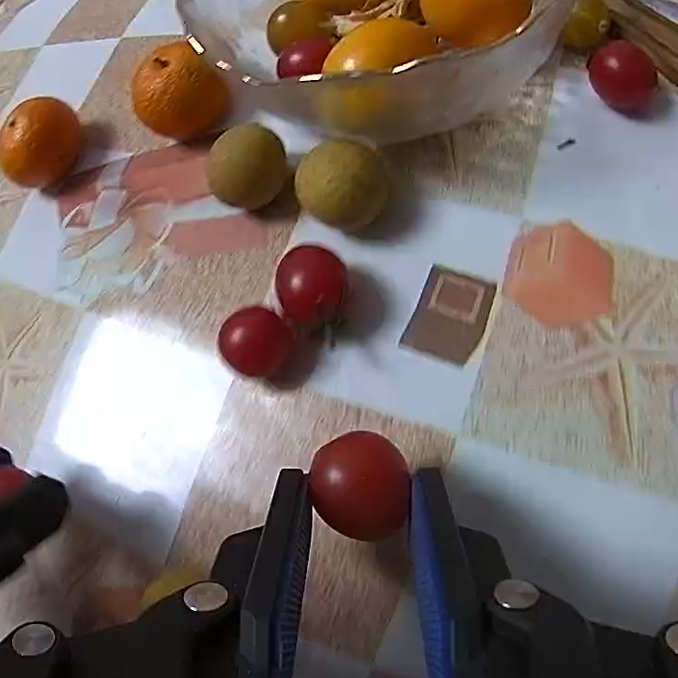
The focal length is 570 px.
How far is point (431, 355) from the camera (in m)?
0.149
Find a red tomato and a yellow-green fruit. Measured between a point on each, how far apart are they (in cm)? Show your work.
Red tomato: pixel (357, 479), depth ≈ 11.2 cm
Yellow-green fruit: pixel (248, 160), depth ≈ 15.9 cm
Gap in the image plane ≈ 8.6 cm
Depth gap = 15.9 - 11.2 = 4.7 cm
Straight-line distance = √(gap in the image plane² + depth gap²) = √(8.6² + 4.7²) = 9.8 cm
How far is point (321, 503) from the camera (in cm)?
11.5
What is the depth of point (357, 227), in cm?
15.7
